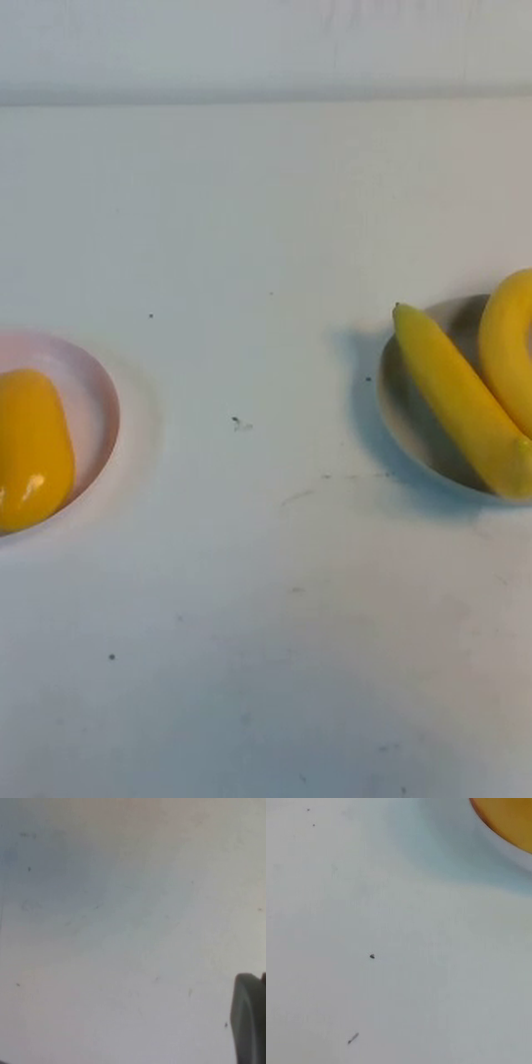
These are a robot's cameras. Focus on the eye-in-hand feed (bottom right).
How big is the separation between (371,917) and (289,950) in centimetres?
4.8

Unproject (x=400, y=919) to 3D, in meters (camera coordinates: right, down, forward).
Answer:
(0.001, -0.006, 0.307)

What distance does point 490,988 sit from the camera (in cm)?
27.0

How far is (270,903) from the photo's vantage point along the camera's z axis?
0.32m

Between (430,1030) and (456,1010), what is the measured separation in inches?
0.67

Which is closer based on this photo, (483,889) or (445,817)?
(483,889)

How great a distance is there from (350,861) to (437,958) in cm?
10.0

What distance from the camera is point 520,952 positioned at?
285mm

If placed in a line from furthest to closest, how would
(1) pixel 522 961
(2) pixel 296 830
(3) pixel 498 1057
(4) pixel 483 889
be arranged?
(2) pixel 296 830 > (4) pixel 483 889 > (1) pixel 522 961 > (3) pixel 498 1057

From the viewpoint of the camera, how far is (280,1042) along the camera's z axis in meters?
0.26

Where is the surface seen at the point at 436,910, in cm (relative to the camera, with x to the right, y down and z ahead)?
(2.1, -1.2, 31.1)

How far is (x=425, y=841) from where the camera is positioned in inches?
14.11

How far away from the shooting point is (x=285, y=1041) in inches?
10.04

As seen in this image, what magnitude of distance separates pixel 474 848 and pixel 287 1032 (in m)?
0.17

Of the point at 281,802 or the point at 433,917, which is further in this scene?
the point at 281,802

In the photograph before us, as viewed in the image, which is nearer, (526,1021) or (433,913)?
(526,1021)

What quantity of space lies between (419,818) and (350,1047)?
0.19 meters

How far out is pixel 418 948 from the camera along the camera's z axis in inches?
11.47

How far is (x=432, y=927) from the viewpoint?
0.30 m

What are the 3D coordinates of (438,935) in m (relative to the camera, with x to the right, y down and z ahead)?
(0.021, 0.003, 0.297)

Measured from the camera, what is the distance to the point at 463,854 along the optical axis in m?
0.35

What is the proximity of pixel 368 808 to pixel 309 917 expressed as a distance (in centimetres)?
11.5

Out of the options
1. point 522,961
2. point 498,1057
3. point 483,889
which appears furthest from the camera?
point 483,889
